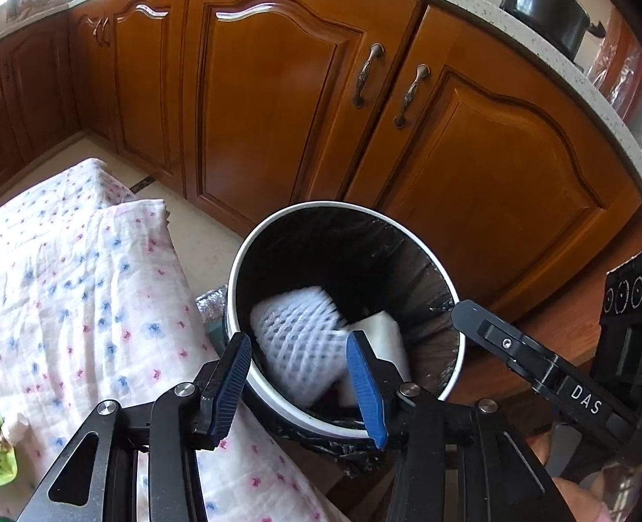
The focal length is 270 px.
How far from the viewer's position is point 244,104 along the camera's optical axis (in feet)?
1.509

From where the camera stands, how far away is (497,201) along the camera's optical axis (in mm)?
362

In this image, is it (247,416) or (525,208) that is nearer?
(247,416)

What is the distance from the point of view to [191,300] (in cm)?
21.0

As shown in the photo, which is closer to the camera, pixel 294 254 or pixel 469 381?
pixel 294 254

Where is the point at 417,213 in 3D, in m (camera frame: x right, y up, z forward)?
(0.169, 0.083, 0.456)

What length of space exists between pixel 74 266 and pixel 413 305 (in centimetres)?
32.6

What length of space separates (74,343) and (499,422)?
242 millimetres

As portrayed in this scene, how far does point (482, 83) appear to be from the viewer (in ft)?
0.858

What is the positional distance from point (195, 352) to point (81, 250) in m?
0.140

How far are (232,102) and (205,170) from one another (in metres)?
0.232

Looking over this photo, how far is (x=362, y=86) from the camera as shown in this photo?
337 millimetres

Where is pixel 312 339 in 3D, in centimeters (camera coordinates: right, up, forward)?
(-0.6, -5.9, 20.2)

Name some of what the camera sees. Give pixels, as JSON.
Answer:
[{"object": "soft foam net sleeve", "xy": [298, 338]}]

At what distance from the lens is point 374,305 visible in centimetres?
31.3

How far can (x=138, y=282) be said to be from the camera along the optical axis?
176 millimetres

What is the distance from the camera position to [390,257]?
27.8 centimetres

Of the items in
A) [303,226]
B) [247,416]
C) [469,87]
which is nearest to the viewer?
[247,416]
